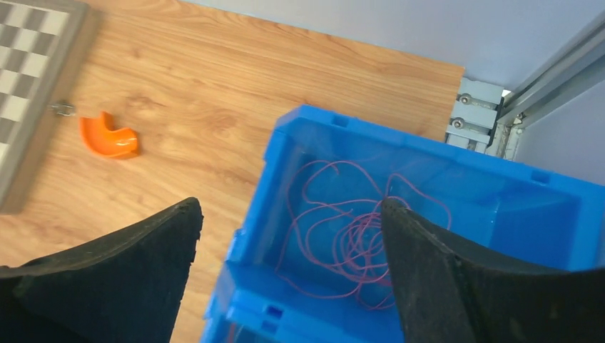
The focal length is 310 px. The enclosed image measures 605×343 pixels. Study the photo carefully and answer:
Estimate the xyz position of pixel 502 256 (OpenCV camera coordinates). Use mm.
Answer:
(53, 22, 79)

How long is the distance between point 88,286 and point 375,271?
0.269 meters

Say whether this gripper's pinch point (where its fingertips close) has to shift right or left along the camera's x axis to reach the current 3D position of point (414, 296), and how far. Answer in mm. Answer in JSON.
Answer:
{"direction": "right", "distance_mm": 45}

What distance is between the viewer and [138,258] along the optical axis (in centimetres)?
9.4

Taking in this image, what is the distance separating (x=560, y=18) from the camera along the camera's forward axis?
0.239 metres

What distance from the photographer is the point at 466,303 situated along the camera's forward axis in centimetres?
6.9

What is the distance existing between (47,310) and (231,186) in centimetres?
28.7

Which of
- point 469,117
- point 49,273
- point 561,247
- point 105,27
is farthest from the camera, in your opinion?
point 105,27

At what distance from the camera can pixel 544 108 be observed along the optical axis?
0.988 ft

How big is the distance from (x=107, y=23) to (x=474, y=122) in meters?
0.493

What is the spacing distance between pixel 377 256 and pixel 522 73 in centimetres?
23.8

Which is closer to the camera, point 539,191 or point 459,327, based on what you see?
point 459,327

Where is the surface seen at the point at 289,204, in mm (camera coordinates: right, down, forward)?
(-11, 36, 321)

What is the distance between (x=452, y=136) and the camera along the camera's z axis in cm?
33.6

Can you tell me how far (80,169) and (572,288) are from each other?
18.16 inches

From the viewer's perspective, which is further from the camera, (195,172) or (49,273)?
(195,172)

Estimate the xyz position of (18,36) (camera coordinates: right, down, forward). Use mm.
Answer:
(-379, -180, 410)

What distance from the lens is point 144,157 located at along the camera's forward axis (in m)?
0.371

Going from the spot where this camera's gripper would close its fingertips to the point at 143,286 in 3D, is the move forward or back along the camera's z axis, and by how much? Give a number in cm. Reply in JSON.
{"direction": "back", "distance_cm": 5.3}

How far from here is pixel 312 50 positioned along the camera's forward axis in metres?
0.365

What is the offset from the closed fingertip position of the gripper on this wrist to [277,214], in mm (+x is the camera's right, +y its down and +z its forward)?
(-16, 27, 164)

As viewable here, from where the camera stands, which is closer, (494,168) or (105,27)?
(494,168)

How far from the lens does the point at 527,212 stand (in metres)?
0.244

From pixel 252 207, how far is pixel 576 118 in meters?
0.288

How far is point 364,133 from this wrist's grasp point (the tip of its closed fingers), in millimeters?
100

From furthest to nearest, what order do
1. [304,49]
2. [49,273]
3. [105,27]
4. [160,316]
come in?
[105,27]
[304,49]
[160,316]
[49,273]

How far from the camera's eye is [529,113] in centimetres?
32.1
